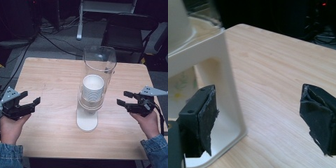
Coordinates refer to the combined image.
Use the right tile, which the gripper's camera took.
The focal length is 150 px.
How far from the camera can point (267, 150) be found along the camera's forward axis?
24.8cm

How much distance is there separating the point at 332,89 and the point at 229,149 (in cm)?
24.7

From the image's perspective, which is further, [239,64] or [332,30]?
[332,30]

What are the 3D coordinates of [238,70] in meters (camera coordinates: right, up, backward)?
(-0.036, 0.038, -0.423)

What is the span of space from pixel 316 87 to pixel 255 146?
19.2 cm

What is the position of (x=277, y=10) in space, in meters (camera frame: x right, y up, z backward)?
(0.278, 0.808, -1.669)

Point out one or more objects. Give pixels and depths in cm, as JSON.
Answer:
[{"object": "lowest cup", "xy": [173, 94], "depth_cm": 16.5}, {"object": "stand", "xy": [217, 70], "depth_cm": 18.4}]

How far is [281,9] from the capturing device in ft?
5.400

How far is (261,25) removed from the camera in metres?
1.859

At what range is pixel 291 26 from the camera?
1694mm

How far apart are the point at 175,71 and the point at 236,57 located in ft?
1.154

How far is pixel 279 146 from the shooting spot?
0.251 meters

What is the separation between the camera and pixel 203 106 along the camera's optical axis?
0.250 feet

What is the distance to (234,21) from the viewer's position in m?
1.725

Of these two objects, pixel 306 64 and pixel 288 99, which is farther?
pixel 306 64

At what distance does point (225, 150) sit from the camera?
9.77 inches

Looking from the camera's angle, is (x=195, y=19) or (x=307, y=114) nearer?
(x=307, y=114)
